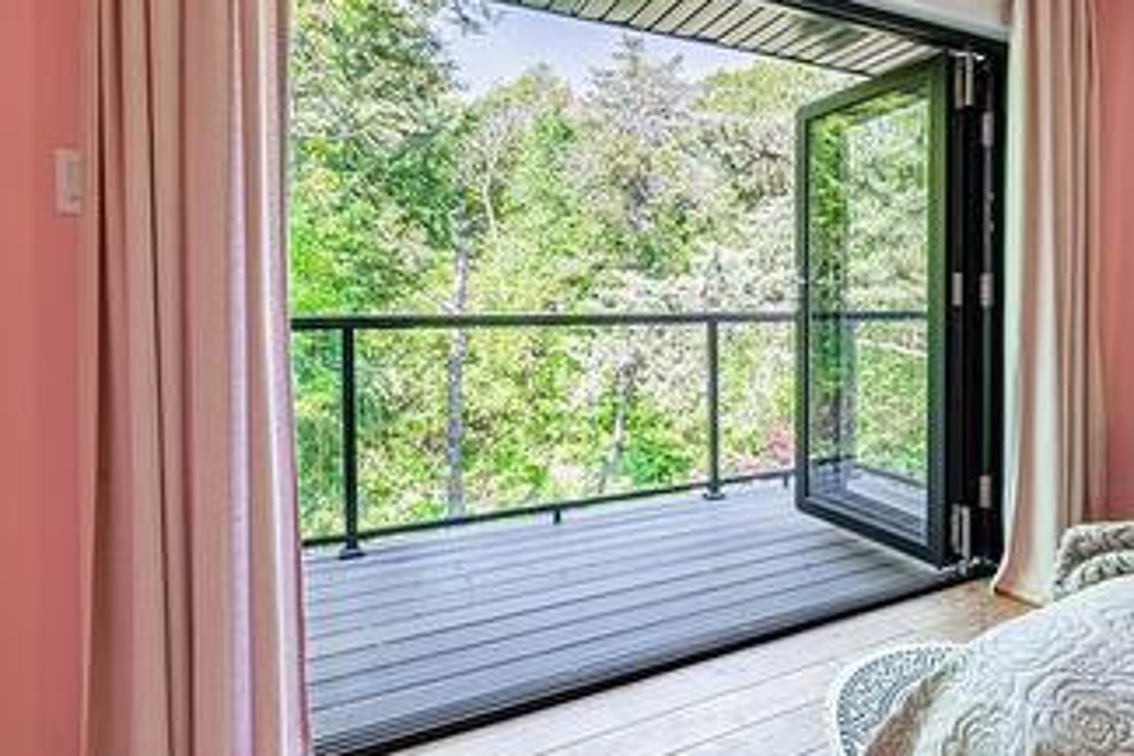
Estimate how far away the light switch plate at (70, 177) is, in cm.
137.3
